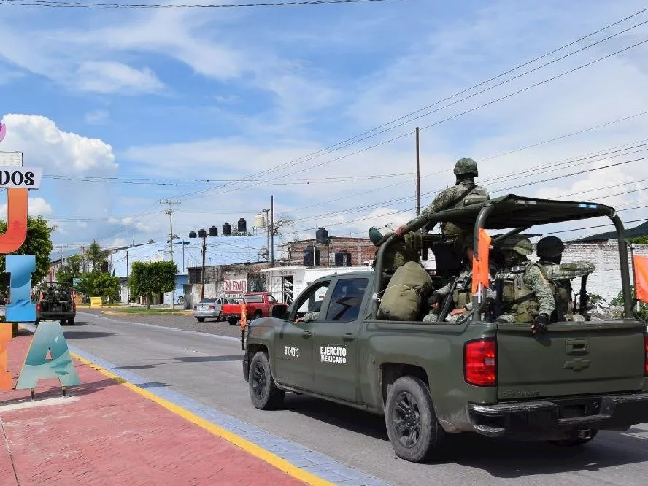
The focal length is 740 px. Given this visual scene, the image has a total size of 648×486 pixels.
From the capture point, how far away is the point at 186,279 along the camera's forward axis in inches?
3007

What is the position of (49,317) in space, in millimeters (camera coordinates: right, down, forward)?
(-13918, 3755, 36934)

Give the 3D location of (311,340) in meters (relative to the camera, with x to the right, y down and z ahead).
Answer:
(-0.14, 1.09, 8.23)

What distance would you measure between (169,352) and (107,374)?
585cm

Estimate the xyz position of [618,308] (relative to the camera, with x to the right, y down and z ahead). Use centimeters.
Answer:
(1045, 233, 2646)

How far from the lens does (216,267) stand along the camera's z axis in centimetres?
6566

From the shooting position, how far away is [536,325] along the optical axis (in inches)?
231

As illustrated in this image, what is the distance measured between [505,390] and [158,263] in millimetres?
58370

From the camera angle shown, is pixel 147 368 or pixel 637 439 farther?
pixel 147 368

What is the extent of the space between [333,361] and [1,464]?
11.0ft

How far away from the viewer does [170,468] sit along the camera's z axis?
6.36 m

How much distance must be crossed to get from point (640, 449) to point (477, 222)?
9.45ft

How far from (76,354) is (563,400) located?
15216mm

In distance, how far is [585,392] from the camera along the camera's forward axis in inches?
242

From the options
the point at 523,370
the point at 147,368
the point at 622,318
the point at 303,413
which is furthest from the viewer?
the point at 147,368

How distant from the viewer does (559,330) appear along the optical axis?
603 cm

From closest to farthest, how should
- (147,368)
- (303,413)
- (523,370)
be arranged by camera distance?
1. (523,370)
2. (303,413)
3. (147,368)

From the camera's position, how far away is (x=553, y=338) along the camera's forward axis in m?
6.00

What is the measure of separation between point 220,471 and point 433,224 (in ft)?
10.1

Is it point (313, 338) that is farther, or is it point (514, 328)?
point (313, 338)

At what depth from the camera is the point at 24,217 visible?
10541 millimetres

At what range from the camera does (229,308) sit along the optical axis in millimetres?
37011
